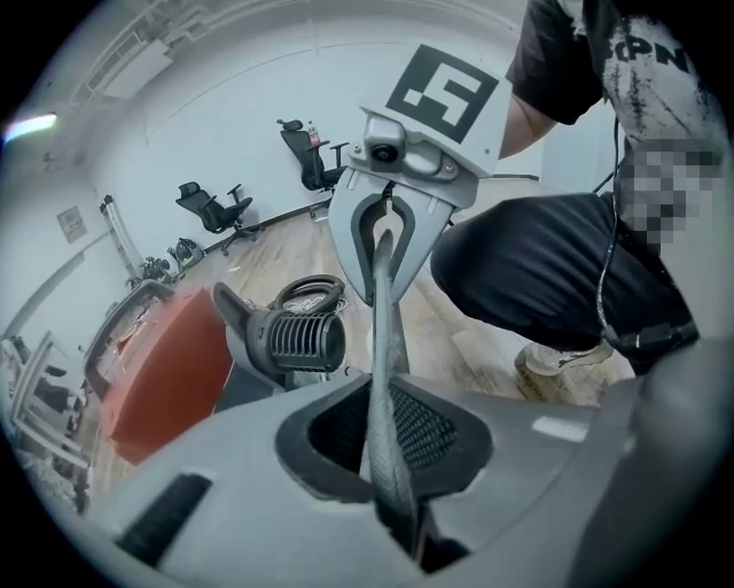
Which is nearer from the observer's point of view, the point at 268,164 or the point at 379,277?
the point at 379,277

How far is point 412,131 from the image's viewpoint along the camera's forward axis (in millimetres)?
89

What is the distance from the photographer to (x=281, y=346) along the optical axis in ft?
0.42

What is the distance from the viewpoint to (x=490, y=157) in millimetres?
82

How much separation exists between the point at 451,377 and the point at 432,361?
0.07 m

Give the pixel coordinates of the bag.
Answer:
(384, 346)

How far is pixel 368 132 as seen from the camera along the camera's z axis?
90 millimetres

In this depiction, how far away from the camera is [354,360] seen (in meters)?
0.52

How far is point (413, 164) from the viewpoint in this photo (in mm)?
106

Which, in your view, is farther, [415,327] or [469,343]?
[415,327]

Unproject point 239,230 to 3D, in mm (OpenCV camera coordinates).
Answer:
(-1864, -848, 2006)

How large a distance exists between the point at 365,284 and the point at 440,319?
1.641 ft

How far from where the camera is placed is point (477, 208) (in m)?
1.41

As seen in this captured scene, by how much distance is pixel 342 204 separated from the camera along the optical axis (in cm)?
13.0

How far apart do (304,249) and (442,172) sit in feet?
4.41

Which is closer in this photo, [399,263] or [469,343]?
[399,263]

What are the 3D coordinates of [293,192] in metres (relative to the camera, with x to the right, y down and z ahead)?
(-1.117, -1.390, 2.131)

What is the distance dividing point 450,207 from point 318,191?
2.63 m
